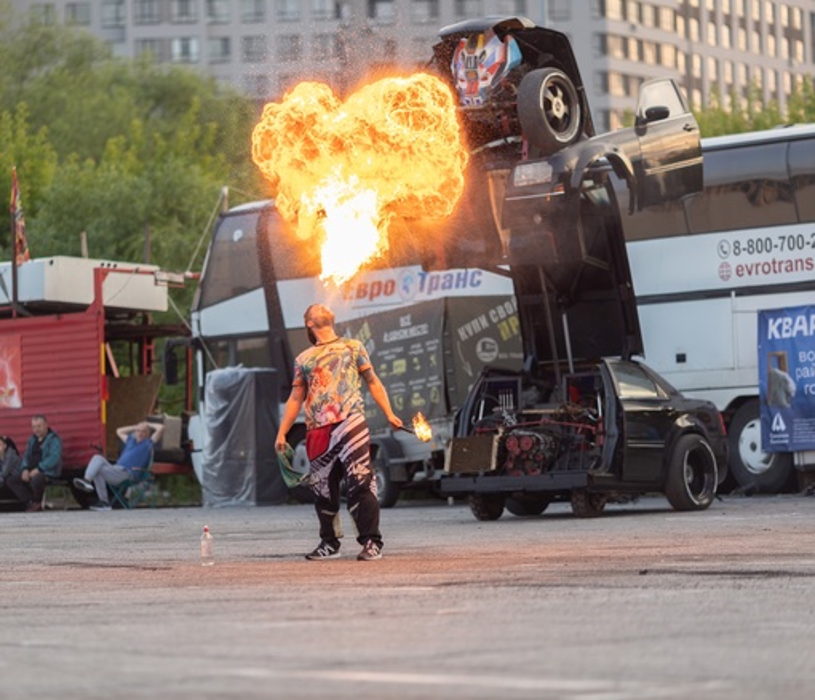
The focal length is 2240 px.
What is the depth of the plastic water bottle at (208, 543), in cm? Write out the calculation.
Edge pixels: (205, 525), (208, 565)
Actual size ≈ 27.1 cm
Apparent size = √((208 - 205)² + (565 - 525)²) = 40 px
Distance = focal length × actual size / apparent size = 2240 × 27.1 / 40 = 1517.6 cm
